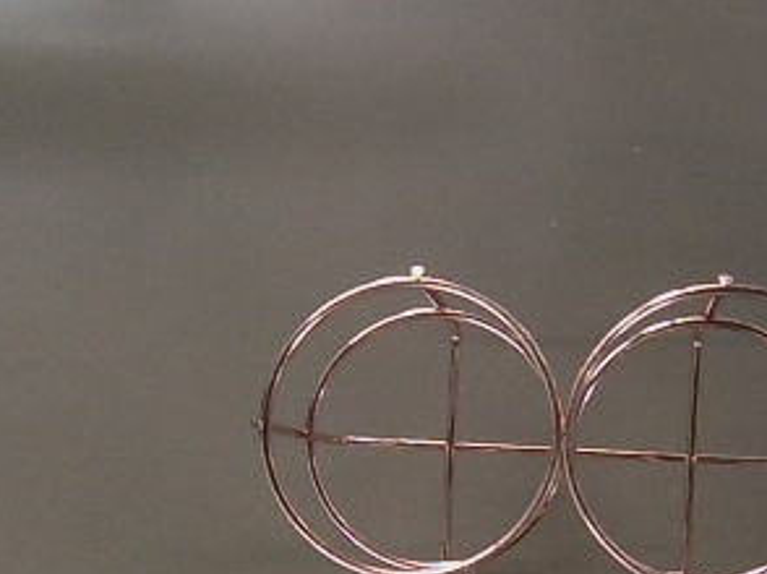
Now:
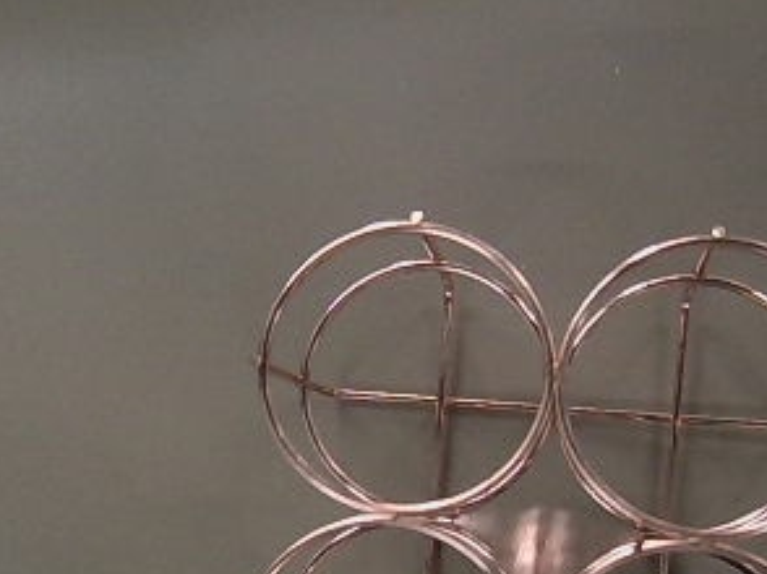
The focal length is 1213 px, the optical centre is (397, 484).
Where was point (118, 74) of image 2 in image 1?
[115, 190]
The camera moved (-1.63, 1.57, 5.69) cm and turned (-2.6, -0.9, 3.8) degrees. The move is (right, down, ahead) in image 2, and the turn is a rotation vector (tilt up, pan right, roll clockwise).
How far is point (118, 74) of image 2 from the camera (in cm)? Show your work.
In image 1: (115, 190)
Lens distortion: small
With the camera's turn undone = (115, 190) rotated by (2.6, 0.9, -3.8) degrees = (111, 151)
Parallax in y = 151 − 74 = 77 px
Pixels from centre = 151 − 484 = -333 px
Depth = (focal length × move down − pixels from centre × move ahead) / parallax = (1213 × 1.57 − (-333) × 5.69) / 77 = (1904.41 − (-1894.77)) / 77 = 3799.18 / 77 = 49.3 cm
